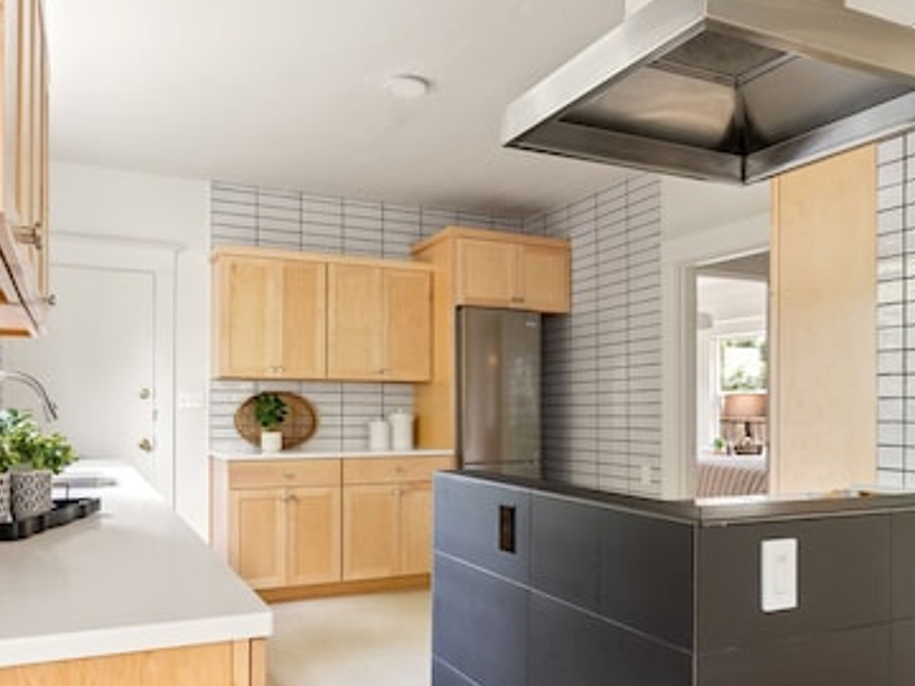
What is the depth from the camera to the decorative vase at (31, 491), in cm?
167.0
